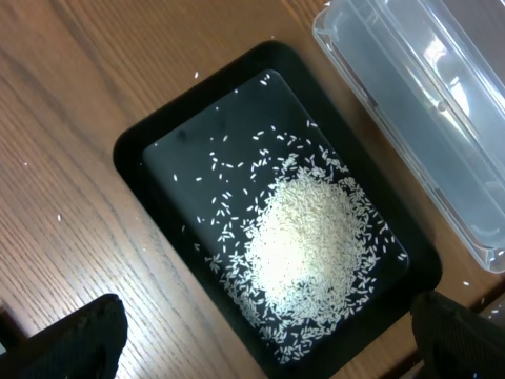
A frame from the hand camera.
**Distance, please: fingertips to the black tray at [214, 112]. No need to be exact. Tell me briefly.**
The black tray is 263 millimeters away.

